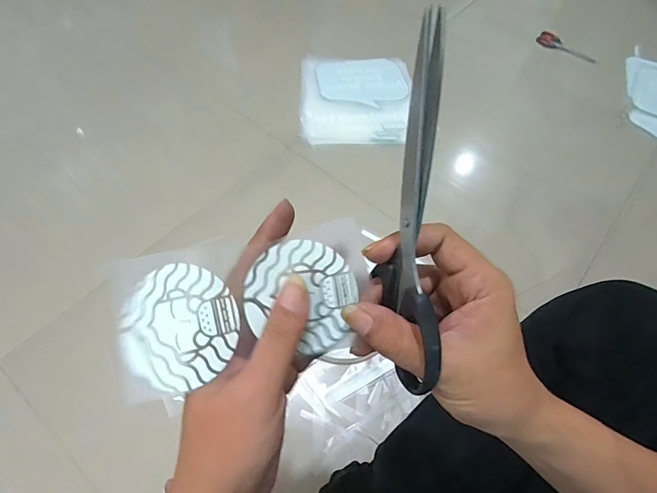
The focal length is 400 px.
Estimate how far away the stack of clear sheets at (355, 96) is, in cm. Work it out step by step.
Opposite edges: (300, 101), (409, 101)
Actual size across the line of sight ≈ 24.3 cm
Size in the image = 409 - 300 = 109 px
Distance = focal length * actual size / size in the image = 400 * 24.3 / 109 = 89.2 cm
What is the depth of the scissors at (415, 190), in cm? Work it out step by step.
Opposite edges: (425, 12), (420, 396)
Actual size across the line of sight ≈ 21.0 cm
Size in the image = sqrt((425 - 420)^2 + (396 - 12)^2) = 384 px
Distance = focal length * actual size / size in the image = 400 * 21.0 / 384 = 21.9 cm
